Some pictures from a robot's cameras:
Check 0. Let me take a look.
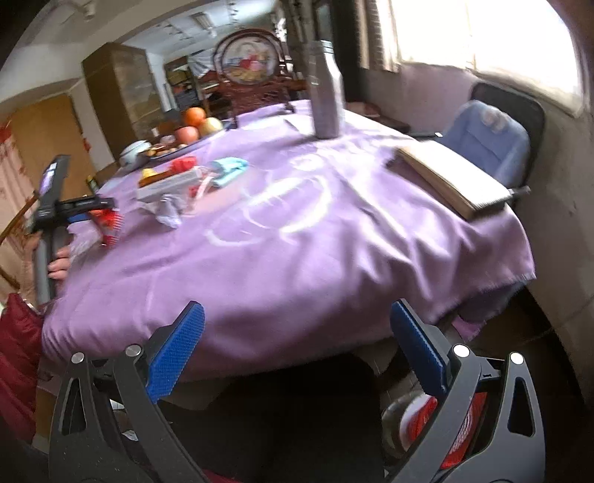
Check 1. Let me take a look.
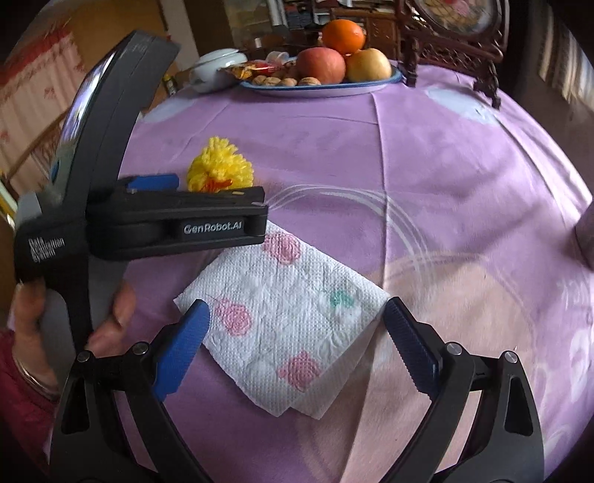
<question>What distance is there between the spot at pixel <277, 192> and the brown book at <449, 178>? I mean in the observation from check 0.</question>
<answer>0.218 m</answer>
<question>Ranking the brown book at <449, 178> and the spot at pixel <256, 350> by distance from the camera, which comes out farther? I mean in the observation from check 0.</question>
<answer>the brown book at <449, 178></answer>
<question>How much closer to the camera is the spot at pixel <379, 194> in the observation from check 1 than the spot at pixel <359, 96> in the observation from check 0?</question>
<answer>1.437 m</answer>
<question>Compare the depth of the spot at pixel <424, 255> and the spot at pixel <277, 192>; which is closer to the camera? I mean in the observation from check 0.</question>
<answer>the spot at pixel <424, 255></answer>
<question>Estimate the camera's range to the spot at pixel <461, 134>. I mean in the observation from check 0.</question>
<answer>0.666 m</answer>
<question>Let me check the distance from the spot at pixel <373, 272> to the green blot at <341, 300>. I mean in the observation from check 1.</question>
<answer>0.028 m</answer>
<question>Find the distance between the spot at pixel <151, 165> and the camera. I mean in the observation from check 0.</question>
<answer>0.609 m</answer>
